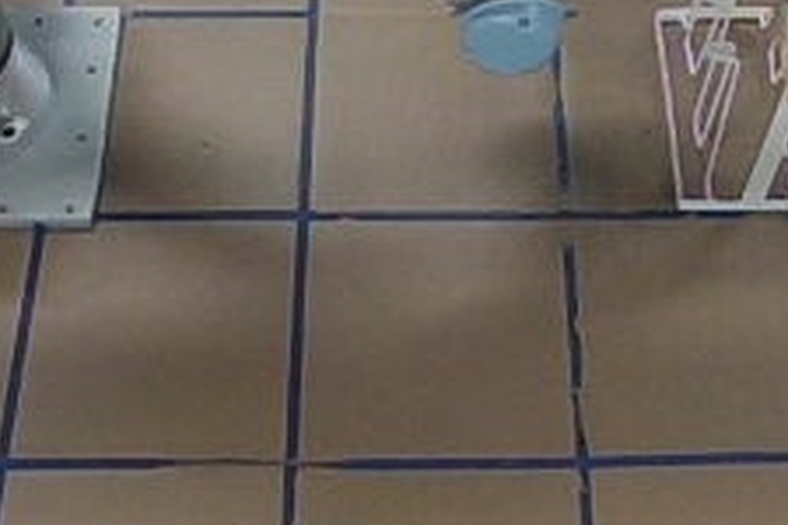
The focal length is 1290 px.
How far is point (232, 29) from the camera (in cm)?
129.4
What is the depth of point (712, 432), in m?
1.07
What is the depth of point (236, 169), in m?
1.21
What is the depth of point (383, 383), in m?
1.10
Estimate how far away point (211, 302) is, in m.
1.14
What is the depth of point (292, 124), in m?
1.23
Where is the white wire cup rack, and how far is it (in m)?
(740, 138), 1.207 m
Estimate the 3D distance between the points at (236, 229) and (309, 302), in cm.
10.4
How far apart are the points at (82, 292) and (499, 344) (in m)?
0.37
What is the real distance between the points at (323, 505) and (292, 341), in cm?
15.2
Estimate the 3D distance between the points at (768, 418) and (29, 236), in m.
0.67
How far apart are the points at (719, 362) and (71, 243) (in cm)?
58.6
